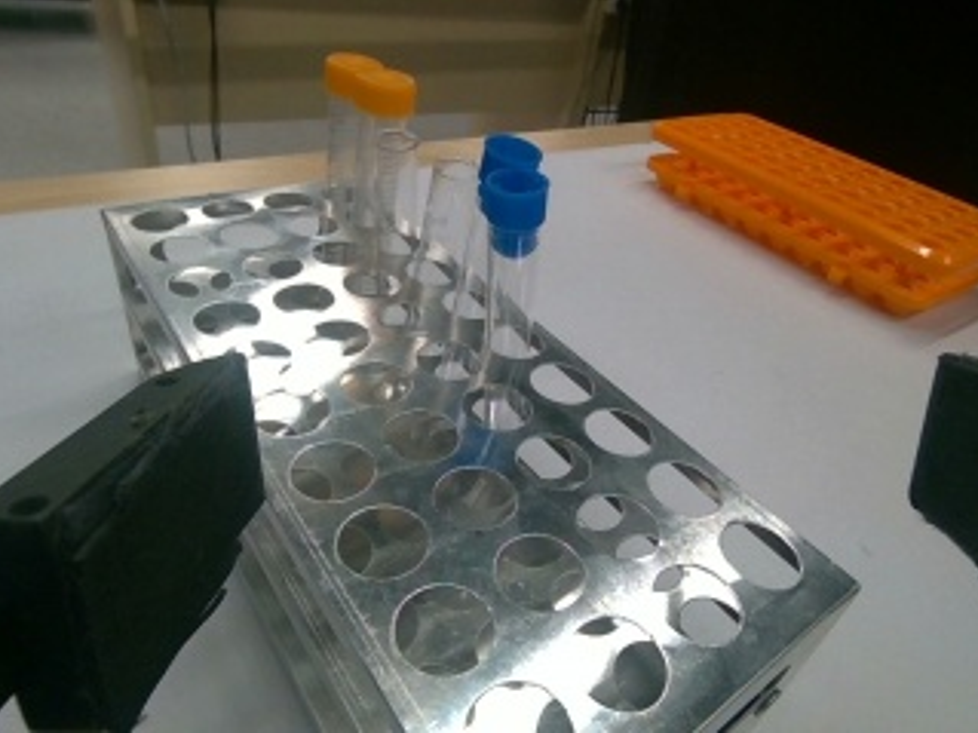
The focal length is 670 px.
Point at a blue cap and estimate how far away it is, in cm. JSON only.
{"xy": [513, 188], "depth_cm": 17.3}
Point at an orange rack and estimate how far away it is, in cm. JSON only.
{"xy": [899, 243], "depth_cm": 39.5}
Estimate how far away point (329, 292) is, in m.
0.214
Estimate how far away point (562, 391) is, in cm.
19.3
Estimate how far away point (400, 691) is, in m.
0.117
